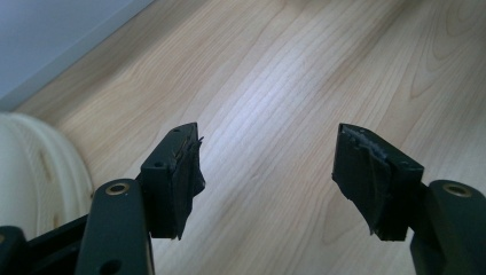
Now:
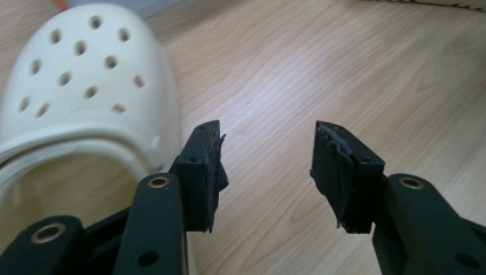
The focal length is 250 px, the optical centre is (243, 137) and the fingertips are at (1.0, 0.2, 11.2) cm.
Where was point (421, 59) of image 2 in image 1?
[406, 54]
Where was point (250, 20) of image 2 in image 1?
[177, 55]
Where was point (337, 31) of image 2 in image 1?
[291, 43]
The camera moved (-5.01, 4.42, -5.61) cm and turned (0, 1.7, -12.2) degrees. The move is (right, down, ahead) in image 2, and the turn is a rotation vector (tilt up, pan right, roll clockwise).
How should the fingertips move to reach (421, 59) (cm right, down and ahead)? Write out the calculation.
Match in image 1: (406, 54)
Lens distortion: small
Without the rotation = (406, 54) rotated by (0, -1.7, 12.2) degrees = (409, 90)
Disparity in y = 90 - 59 = 31 px
Pixels from centre = 90 - 137 = -47 px
Depth = (focal length × move down - pixels from centre × move ahead) / disparity = (250 × 4.42 - (-47) × (-5.61)) / 31 = (1105 - 263.67) / 31 = 841.33 / 31 = 27.1 cm
Right of the camera ≈ 19.6 cm
Down from the camera ≈ -8.6 cm
Offset = (right, down, depth) - fingertips = (19.6, -8.6, 27.1) - (1.0, 0.2, 11.2) = (18.6, -8.8, 15.9) cm
Between the fingers? no
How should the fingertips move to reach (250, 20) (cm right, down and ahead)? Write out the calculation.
Match in image 1: (177, 55)
Lens distortion: small
Without the rotation = (177, 55) rotated by (0, -1.7, 12.2) degrees = (188, 41)
Disparity in x = 188 - 250 = -62 px
Pixels from centre = 188 - 243 = -55 px
Depth = (focal length × move right - pixels from centre × move ahead) / disparity = (250 × (-5.01) - (-55) × (-5.61)) / (-62) = (-1252.5 - 308.55) / (-62) = -1561.05 / (-62) = 25.2 cm
Right of the camera ≈ 0.7 cm
Down from the camera ≈ -12.0 cm
Offset = (right, down, depth) - fingertips = (0.7, -12.0, 25.2) - (1.0, 0.2, 11.2) = (-0.3, -12.2, 14.0) cm
Between the fingers? no
